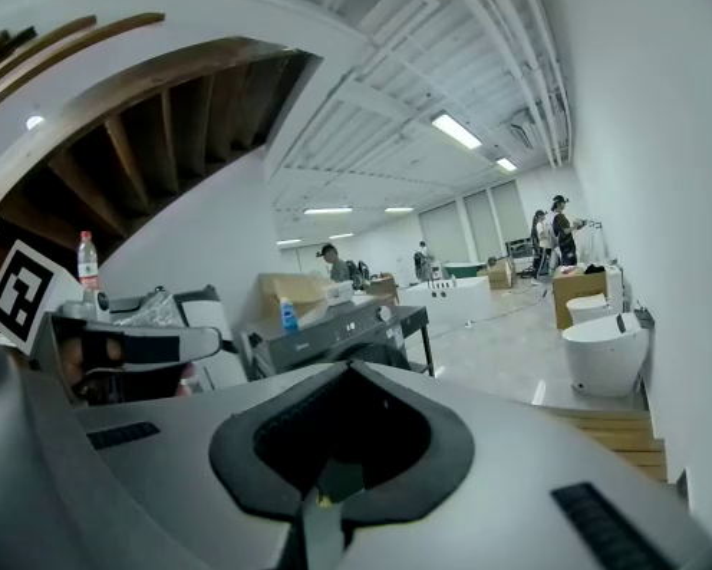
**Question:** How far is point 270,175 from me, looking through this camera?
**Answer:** About 2.44 m.

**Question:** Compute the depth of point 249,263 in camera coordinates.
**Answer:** About 1.96 m.

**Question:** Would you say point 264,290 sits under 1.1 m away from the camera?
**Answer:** No.

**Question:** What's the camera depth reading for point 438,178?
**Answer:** About 4.52 m.

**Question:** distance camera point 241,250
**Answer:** About 1.91 m.

